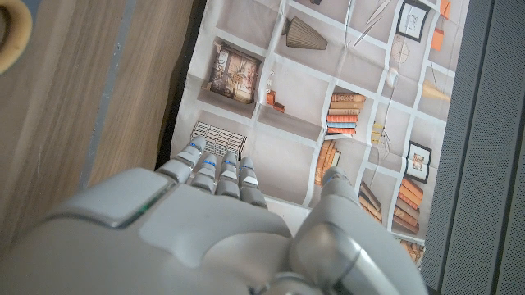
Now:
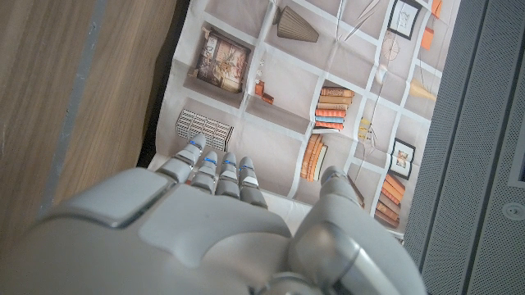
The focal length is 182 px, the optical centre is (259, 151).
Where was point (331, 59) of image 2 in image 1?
[341, 65]
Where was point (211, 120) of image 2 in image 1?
[224, 130]
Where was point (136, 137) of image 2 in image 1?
[152, 150]
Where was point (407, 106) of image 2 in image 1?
[420, 108]
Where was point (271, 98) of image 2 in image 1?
[283, 107]
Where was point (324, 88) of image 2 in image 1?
[334, 94]
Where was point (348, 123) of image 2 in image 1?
[360, 128]
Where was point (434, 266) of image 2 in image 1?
[456, 273]
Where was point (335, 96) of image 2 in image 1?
[346, 101]
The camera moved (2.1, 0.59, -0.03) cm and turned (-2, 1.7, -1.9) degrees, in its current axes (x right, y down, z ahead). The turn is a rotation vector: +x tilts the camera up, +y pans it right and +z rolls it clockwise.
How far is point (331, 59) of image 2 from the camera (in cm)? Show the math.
Same point in image 1: (341, 65)
Lens distortion: small, but non-square pixels can throw off triangulation
Estimated depth ≈ 53.8 cm
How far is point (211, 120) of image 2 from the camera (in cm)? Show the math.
Same point in image 1: (224, 130)
Lens distortion: small
With the camera's turn undone = (224, 130) rotated by (2, -1.7, 1.9) degrees = (219, 122)
Shift in x = 219 - 211 = 8 px, too small to triangulate
Estimated depth ≈ 46.4 cm
